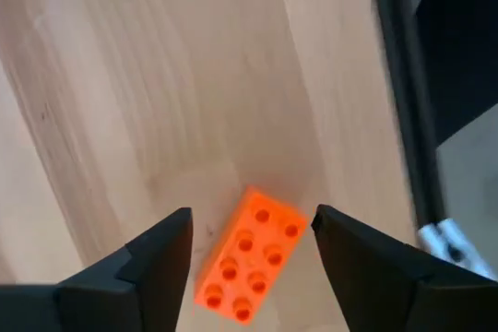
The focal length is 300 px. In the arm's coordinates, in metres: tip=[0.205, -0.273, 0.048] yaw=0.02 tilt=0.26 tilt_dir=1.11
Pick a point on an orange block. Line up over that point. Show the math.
Orange block: at (247, 258)
Spot straight below the gripper: (233, 192)
Gap right in the image ≈ 0.003 m
Gap up in the image ≈ -0.027 m
Image right, in the arm's axes = (cos(yaw), sin(yaw)) = (cos(0.02), sin(0.02)) = (1.000, 0.020)
Image up, in the arm's axes = (-sin(yaw), cos(yaw)) = (-0.020, 1.000)
Move = gap right × image right + gap up × image up = 0.003 × (1.000, 0.020) + (-0.027) × (-0.020, 1.000) = (0.004, -0.027) m
New position = tip + move = (0.205, -0.273) + (0.004, -0.027) = (0.209, -0.300) m
Distance to move = √(0.004² + (-0.027)²) = 0.027 m
Lined up before moving (within 0.02 m)? 0.027 ≥ 0.02, so no
